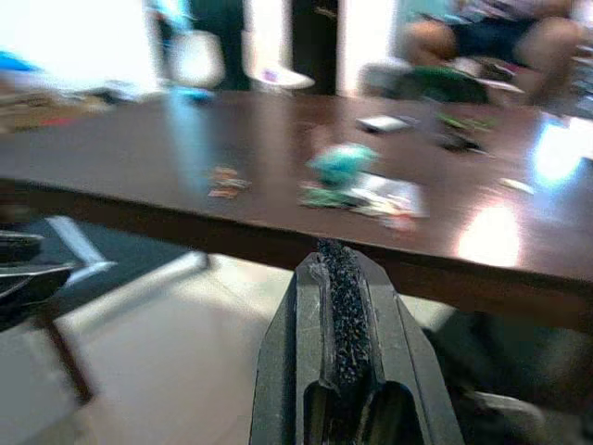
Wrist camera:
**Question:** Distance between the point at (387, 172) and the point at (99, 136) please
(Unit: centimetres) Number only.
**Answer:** 65

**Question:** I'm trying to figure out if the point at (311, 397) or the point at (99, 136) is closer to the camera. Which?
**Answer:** point at (311, 397)

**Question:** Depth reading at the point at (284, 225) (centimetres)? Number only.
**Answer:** 41

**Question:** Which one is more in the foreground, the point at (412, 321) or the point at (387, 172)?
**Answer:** point at (412, 321)

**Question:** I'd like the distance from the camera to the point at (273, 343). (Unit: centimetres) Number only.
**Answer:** 7

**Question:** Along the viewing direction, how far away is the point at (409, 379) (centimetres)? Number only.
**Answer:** 7

